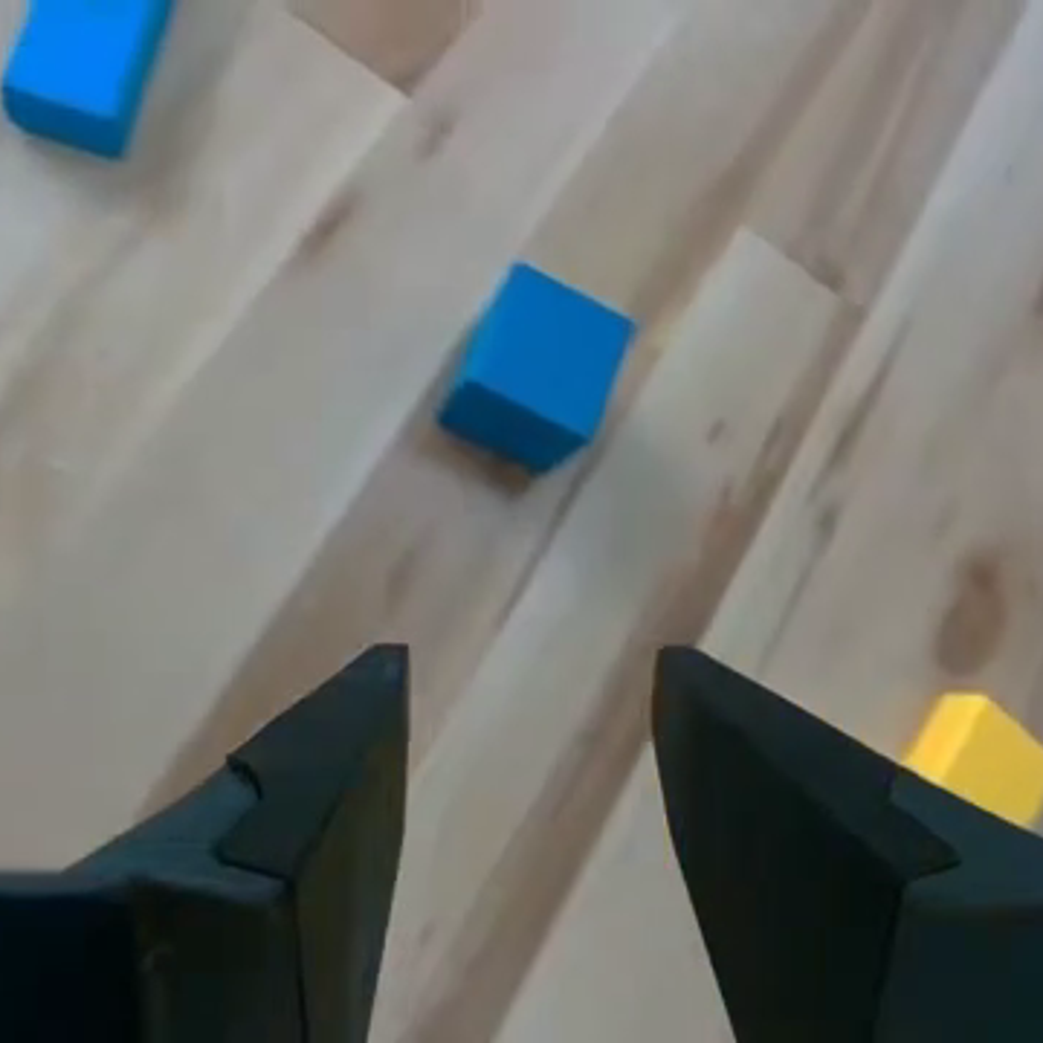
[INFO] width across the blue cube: 1.3 inches
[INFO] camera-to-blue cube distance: 7.8 inches
